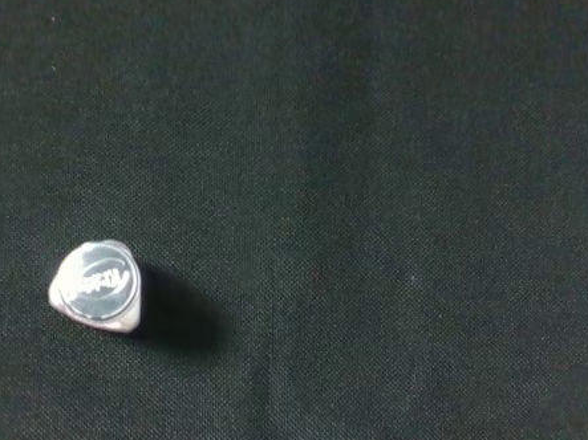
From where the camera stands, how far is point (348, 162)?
43.8 centimetres

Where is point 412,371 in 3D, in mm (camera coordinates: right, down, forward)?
(62, 80, 423)

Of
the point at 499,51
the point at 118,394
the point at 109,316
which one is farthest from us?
the point at 499,51

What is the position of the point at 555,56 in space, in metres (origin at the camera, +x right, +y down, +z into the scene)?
(0.150, -0.094, 0.476)

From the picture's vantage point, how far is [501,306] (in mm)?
440

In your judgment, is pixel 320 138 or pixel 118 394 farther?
pixel 320 138

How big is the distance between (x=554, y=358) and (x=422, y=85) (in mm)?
165

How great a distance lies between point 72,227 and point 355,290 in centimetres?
15.1

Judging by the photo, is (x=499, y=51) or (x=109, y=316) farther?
(x=499, y=51)

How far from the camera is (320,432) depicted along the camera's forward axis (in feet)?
1.334

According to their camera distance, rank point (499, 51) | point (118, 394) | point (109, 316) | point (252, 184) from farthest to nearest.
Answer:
point (499, 51) → point (252, 184) → point (118, 394) → point (109, 316)

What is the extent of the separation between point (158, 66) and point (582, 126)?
242 mm

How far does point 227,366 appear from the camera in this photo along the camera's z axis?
0.403 meters

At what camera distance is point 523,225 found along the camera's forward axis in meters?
0.452

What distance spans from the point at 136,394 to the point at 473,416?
6.93 inches

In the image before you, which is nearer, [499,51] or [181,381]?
[181,381]

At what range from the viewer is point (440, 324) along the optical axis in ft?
1.414

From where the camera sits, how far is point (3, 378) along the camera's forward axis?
0.380 meters

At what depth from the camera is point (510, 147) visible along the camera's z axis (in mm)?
459

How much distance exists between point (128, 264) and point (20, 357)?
102 millimetres

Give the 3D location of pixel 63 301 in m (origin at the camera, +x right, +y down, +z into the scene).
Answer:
(-0.092, 0.033, 0.315)

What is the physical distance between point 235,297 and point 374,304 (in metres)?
0.075

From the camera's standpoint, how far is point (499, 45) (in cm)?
47.0
